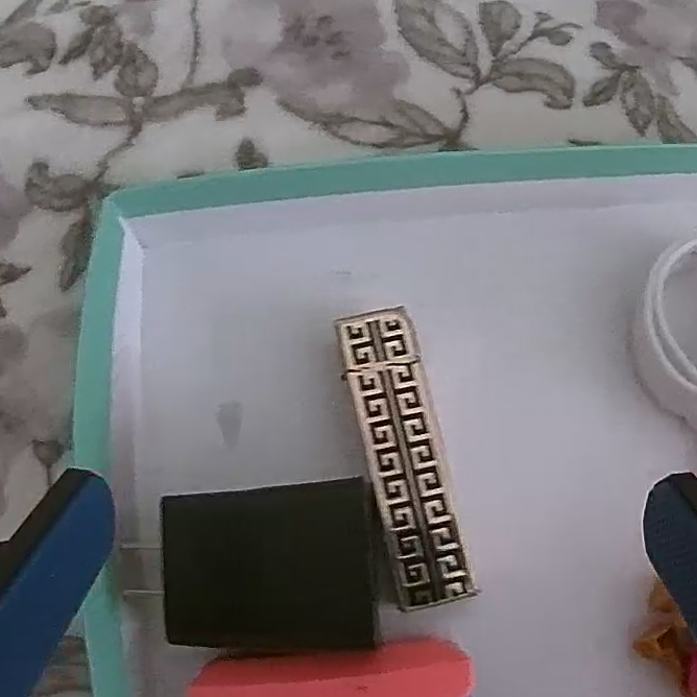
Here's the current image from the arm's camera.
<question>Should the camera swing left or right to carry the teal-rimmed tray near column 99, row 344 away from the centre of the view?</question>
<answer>right</answer>
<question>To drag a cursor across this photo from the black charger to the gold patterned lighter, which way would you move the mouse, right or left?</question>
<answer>right</answer>
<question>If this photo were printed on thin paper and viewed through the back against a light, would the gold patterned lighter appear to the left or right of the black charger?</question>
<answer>left</answer>
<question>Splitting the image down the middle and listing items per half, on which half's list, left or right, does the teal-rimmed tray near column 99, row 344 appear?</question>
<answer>left</answer>
